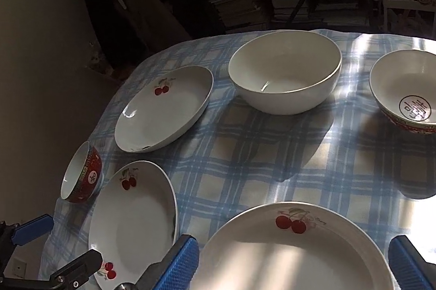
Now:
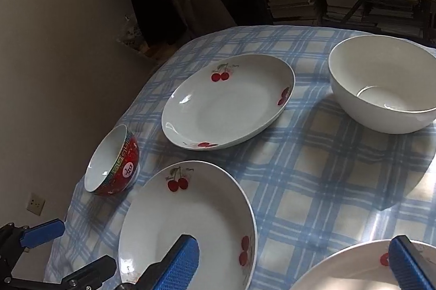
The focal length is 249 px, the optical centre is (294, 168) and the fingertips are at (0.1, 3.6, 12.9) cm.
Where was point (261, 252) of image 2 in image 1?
[187, 227]
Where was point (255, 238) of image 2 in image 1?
[176, 214]
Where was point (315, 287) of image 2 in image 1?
[225, 253]
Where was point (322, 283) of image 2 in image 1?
[230, 249]
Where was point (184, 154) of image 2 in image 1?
[133, 158]
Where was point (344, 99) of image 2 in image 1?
[244, 93]
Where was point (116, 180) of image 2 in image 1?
[83, 187]
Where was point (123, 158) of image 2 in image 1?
[88, 168]
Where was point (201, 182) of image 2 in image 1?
[144, 179]
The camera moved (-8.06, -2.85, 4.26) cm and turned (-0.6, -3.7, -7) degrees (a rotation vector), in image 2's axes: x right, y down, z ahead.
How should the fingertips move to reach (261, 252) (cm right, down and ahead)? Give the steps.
In image 1: (187, 227)
Lens distortion: too large to triangulate
Depth ~ 22.4 cm
Right of the camera ~ -3.1 cm
Down from the camera ~ 7.9 cm
Offset = (right, down, depth) - fingertips = (-3.1, 7.9, 22.4) - (0.1, 3.6, 12.9) = (-3.2, 4.3, 9.5) cm
Would the fingertips close on that exact spot? no
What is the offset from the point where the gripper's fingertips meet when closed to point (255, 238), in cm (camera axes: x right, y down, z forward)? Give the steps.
In image 1: (176, 214)
Lens distortion: too large to triangulate
Depth ~ 20.3 cm
Right of the camera ~ -3.2 cm
Down from the camera ~ 5.9 cm
Offset = (right, down, depth) - fingertips = (-3.2, 5.9, 20.3) - (0.1, 3.6, 12.9) = (-3.3, 2.3, 7.4) cm
Would the fingertips close on that exact spot? no
